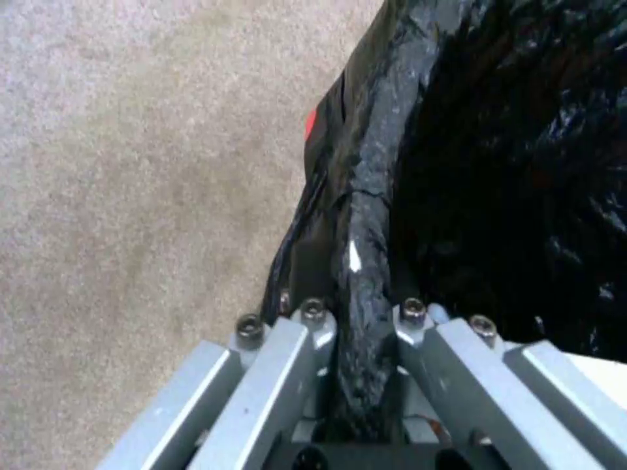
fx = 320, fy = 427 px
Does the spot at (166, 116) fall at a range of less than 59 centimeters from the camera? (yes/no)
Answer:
yes
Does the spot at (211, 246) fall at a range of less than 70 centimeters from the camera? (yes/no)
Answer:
yes
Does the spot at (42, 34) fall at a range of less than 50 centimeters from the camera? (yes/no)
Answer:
yes
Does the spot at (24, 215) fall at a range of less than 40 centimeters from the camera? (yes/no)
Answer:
yes
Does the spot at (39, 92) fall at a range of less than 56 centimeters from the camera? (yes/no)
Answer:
yes
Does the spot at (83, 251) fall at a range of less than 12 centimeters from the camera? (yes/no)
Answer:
no
